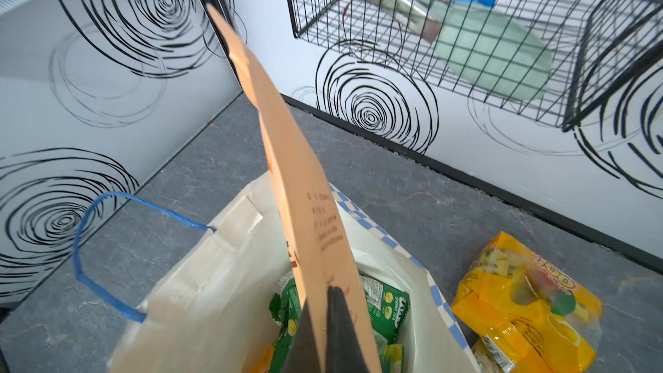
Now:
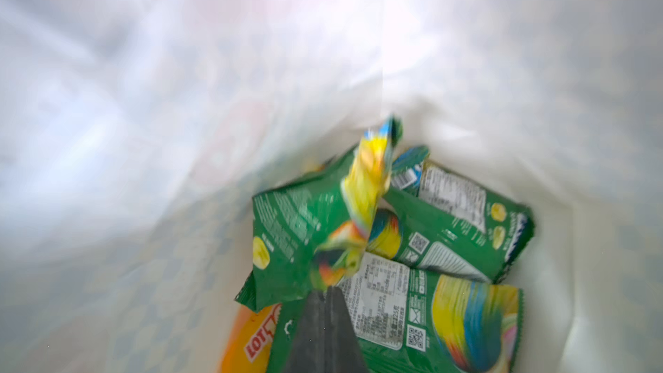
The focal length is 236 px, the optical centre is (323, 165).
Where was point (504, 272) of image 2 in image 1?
[394, 334]
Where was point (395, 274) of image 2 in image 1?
hidden
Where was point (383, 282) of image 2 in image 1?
hidden
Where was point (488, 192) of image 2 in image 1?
[384, 286]
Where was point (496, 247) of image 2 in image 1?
[387, 318]
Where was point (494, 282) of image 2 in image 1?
[389, 341]
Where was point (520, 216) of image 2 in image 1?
[401, 299]
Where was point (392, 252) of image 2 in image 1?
hidden
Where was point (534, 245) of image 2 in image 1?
[408, 316]
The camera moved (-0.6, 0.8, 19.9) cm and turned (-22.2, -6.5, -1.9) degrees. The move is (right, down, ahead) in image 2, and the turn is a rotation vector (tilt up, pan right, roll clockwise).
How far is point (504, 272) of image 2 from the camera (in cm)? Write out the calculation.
Same point in image 1: (394, 334)
Lens distortion: small, but non-square pixels can throw off triangulation
Estimated depth ≈ 19.1 cm
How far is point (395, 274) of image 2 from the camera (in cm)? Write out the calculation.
Same point in image 1: hidden, so can't triangulate
Estimated depth ≈ 17.9 cm
